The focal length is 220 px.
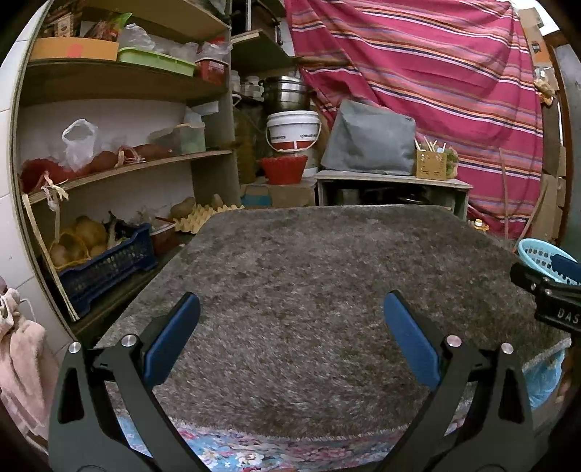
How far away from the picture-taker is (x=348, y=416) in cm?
13.1

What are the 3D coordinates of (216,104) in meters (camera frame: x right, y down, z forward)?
(-0.331, -0.572, 0.856)

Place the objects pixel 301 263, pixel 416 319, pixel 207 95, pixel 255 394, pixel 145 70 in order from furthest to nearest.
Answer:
pixel 207 95 → pixel 145 70 → pixel 301 263 → pixel 255 394 → pixel 416 319

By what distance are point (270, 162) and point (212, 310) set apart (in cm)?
81.9

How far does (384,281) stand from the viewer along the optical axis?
0.30 m

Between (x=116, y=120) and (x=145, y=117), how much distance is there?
0.491 ft

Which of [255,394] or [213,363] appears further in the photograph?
[213,363]

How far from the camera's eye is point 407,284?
0.944 feet

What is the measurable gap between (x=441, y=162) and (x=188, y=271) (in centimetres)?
105.4

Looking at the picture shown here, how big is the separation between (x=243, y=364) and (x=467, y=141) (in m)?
1.57

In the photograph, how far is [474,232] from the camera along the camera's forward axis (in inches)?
16.14

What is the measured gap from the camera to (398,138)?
894 millimetres

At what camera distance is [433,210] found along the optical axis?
575mm

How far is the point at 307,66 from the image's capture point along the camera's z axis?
3.807 ft

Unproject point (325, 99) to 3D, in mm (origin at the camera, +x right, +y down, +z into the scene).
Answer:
(218, -821, 1211)

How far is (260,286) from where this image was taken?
12.62 inches

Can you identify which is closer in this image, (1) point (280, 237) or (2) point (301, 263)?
(2) point (301, 263)

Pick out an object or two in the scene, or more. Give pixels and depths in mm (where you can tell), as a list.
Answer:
- white bucket (293, 131): 1097 mm
- grey bag (369, 143): 964 mm
- cardboard egg tray (203, 218)
- red basin (283, 169): 981 mm
- red striped cloth (436, 73): 877 mm
- white plastic bag (78, 143)
